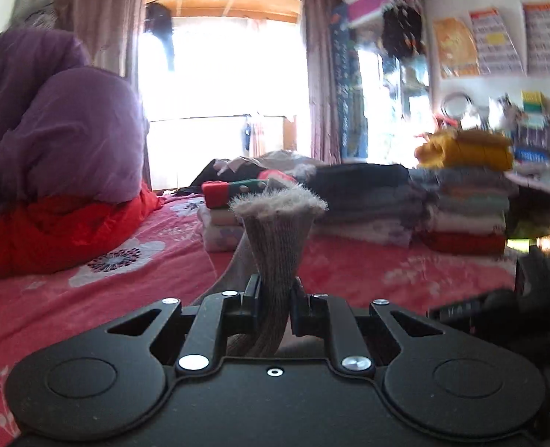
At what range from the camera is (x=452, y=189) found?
42.6 cm

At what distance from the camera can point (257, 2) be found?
249.0 centimetres

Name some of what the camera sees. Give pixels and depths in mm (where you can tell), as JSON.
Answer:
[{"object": "pink bedspread", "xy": [90, 313], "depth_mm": 308}, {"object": "garment", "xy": [278, 239]}]

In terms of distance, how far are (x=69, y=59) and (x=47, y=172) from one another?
12.03 inches

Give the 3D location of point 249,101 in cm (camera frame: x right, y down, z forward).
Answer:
(-31.5, -151.7, 317.4)

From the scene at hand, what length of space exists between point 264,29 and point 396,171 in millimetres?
3390

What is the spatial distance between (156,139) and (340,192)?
3004 mm

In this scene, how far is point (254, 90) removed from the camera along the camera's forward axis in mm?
3134

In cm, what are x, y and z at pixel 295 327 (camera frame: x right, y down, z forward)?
(0.8, 3.9, 9.8)

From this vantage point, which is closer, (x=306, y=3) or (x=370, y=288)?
(x=370, y=288)

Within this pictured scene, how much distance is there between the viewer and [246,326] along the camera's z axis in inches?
3.82

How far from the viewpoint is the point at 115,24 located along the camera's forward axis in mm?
1415

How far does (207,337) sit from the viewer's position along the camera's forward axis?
0.234ft

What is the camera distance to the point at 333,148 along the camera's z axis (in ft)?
7.305

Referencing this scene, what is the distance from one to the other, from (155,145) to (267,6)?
2.224 meters

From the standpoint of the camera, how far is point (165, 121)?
9.549 ft

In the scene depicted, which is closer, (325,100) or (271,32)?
(325,100)

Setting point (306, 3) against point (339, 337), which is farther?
point (306, 3)
